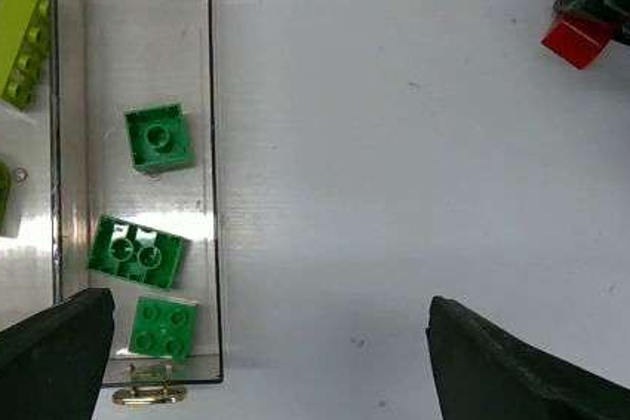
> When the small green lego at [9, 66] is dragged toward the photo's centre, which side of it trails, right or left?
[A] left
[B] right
[A] left
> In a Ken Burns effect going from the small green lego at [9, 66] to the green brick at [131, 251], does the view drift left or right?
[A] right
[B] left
[A] right
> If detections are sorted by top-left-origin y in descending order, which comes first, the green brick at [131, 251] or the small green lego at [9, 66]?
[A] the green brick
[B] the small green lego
[A] the green brick
